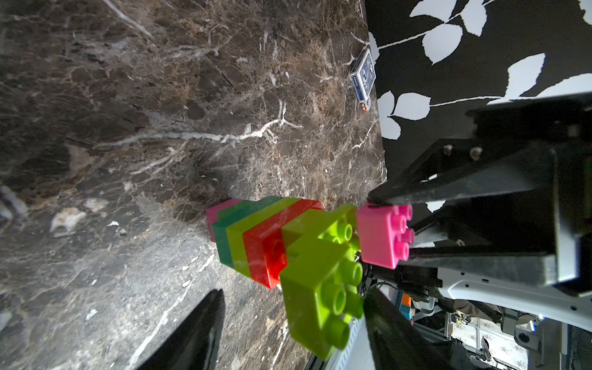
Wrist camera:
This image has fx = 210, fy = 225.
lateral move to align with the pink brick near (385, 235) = 5cm right.
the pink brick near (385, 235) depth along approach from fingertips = 3cm.
